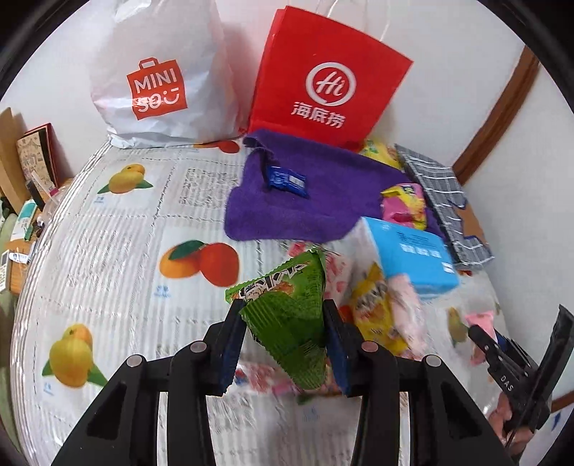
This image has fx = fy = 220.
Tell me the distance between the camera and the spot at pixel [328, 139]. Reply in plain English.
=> Close to 373 millimeters.
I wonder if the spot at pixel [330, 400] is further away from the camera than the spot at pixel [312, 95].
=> no
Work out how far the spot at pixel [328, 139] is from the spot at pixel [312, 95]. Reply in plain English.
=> ~95 millimeters
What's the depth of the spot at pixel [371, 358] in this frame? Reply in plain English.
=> 67 millimeters from the camera.
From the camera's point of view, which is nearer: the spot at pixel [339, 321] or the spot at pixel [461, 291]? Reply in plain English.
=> That would be the spot at pixel [339, 321].
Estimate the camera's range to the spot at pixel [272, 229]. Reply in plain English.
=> It's about 240 millimeters away.
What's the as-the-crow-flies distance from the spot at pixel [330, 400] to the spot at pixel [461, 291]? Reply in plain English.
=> Roughly 329 millimeters.
